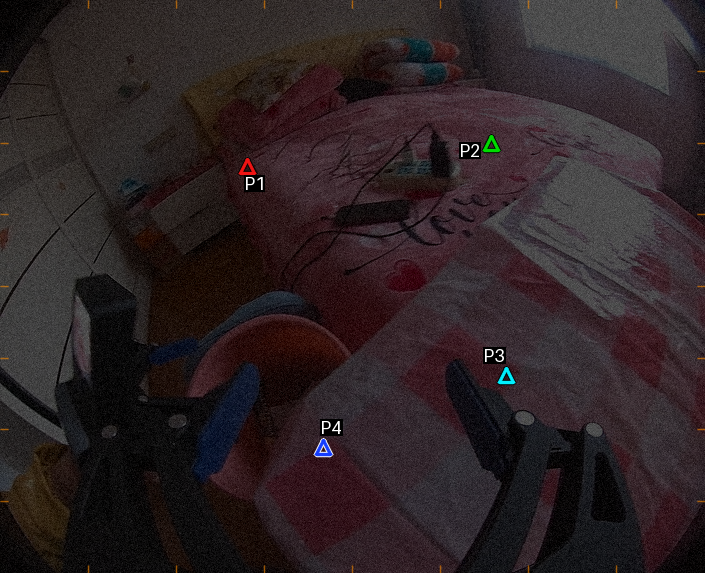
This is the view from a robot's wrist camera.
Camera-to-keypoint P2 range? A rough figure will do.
61 cm
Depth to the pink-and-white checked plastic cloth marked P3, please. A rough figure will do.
14 cm
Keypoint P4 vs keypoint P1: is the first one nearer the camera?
yes
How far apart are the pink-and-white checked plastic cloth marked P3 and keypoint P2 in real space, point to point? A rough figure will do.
72 cm
